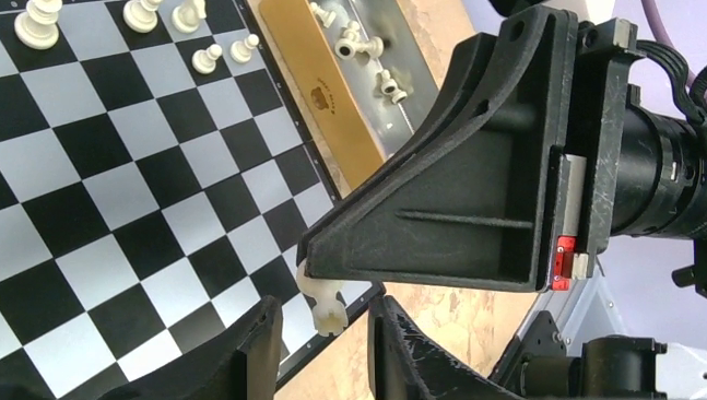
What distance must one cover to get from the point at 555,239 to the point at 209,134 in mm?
236

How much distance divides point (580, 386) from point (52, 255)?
1.532 ft

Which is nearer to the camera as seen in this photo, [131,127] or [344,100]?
[131,127]

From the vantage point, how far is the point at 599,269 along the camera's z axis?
2.382 feet

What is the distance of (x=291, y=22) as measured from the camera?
0.38 metres

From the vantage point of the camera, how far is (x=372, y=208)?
0.16 m

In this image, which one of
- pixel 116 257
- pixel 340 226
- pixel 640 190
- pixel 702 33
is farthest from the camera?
pixel 702 33

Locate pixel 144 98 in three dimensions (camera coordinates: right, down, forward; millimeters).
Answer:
(-129, -62, 294)

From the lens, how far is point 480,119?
16.1cm

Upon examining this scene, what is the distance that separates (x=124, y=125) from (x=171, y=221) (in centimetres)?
6.3

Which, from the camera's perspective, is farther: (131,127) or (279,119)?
(279,119)

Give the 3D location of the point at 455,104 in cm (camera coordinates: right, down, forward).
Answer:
(4.0, -3.7, 18.5)

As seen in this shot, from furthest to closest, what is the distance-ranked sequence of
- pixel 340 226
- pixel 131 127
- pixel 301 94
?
pixel 301 94, pixel 131 127, pixel 340 226

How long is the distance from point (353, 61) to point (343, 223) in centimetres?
32.5

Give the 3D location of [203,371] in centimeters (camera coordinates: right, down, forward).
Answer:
(-2.7, 3.1, 8.3)

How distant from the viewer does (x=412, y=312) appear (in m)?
0.44

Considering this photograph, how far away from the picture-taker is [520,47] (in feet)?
0.54

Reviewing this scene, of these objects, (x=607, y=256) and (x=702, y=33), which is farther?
(x=607, y=256)

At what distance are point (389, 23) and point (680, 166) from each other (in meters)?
0.32

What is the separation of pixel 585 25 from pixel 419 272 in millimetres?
108

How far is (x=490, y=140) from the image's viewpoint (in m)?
0.17

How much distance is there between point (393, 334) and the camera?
4.14 inches

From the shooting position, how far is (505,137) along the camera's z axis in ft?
0.57
